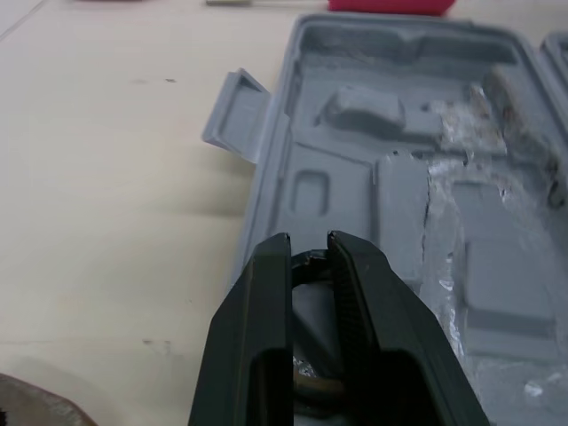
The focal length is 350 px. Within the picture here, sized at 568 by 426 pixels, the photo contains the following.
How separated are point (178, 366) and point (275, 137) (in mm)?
82

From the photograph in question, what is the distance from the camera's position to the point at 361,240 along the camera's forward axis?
8.8 cm

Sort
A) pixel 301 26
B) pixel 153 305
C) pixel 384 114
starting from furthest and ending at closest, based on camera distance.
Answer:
pixel 301 26
pixel 384 114
pixel 153 305

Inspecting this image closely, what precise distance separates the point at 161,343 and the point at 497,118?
0.154 meters

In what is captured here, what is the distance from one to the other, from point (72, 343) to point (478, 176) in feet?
0.482

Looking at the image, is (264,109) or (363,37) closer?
(264,109)

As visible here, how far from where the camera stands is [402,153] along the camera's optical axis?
5.22 inches

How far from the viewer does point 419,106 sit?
0.153m

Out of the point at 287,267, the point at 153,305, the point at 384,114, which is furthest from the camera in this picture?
the point at 384,114

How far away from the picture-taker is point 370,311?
0.210ft

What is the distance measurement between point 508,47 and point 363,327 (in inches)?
6.63

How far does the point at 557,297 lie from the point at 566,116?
0.079 meters

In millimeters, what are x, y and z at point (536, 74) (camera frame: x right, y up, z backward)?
(111, 61, -151)

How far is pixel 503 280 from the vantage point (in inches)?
3.92

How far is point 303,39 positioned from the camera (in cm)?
17.0

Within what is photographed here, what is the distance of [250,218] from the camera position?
10.8 centimetres

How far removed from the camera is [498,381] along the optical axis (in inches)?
3.39

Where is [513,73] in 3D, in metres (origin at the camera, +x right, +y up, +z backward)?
(0.104, 0.063, -0.155)

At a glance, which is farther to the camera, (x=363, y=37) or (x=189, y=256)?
(x=363, y=37)

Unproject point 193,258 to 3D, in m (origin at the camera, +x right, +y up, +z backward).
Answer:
(-0.029, -0.015, -0.115)

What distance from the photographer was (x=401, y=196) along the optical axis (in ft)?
0.384

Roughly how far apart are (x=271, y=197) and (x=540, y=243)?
88 mm

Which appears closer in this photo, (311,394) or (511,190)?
(311,394)
